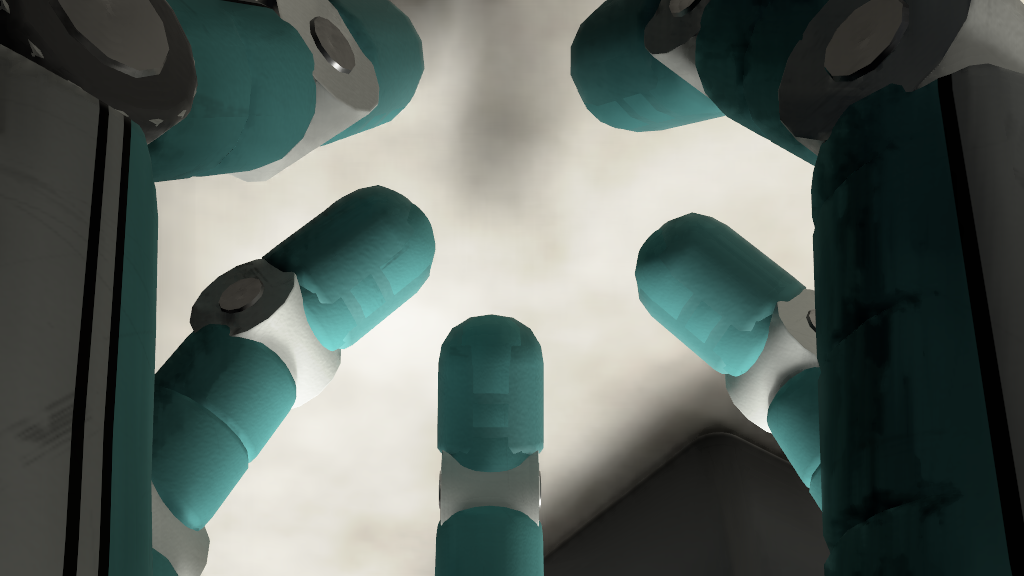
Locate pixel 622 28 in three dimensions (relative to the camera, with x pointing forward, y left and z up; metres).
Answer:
(0.111, -0.013, 0.031)

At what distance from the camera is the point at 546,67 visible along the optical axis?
0.166m

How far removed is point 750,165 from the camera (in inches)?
7.13

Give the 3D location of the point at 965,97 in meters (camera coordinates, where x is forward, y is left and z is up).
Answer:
(0.062, -0.030, 0.013)

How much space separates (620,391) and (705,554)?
1.63 inches

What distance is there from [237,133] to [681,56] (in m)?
0.046

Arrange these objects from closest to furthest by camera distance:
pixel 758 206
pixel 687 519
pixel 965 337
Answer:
pixel 965 337, pixel 758 206, pixel 687 519

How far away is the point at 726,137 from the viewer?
0.177 meters

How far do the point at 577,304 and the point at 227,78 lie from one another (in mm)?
131

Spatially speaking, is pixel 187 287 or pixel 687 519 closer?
pixel 187 287

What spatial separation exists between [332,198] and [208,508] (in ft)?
0.263

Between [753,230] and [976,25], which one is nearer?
[976,25]

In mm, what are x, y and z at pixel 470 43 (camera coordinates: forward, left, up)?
(163, 7, 43)

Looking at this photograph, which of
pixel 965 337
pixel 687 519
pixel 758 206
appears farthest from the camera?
pixel 687 519

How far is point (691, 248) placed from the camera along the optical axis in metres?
0.139

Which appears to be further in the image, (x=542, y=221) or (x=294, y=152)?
(x=542, y=221)

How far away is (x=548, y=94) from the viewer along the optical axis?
170 mm

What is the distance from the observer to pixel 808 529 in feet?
0.731

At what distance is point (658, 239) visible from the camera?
14.4 centimetres

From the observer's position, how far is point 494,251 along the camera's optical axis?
7.64 inches

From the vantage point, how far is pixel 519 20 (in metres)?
0.160

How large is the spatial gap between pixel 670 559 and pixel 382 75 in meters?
0.151

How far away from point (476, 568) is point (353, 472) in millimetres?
102
